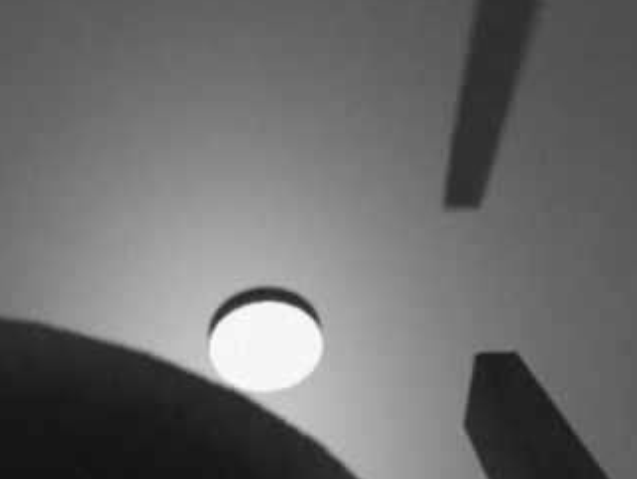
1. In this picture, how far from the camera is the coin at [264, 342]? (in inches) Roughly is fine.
Around 5 in.
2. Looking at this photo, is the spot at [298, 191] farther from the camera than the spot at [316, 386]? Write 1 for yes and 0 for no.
0
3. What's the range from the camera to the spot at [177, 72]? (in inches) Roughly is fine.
It's 4 in away.
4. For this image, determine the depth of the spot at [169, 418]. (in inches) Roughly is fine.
It's roughly 5 in from the lens.
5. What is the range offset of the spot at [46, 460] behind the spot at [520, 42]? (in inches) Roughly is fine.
That's about 1 in.
